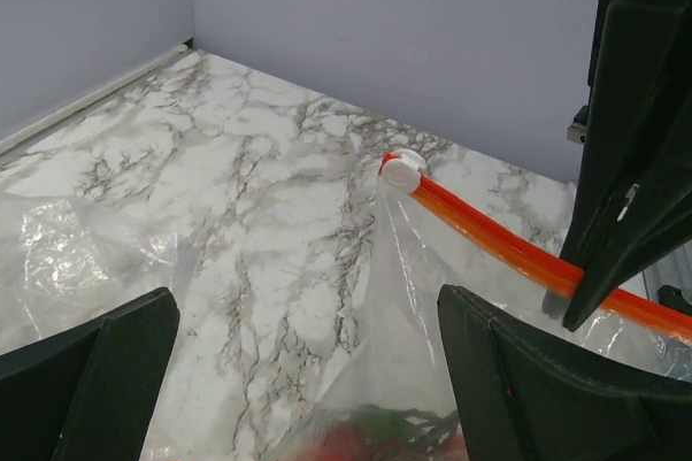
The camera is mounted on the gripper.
Measured from the fingertips, the white slider @ (401, 171) is 6cm away.
For the fingers to line up with the orange strip @ (552, 274), the hand should shift 9cm to the right.
Looking down the gripper's axis, the fingertips are behind the orange strip @ (552, 274) by 2cm.
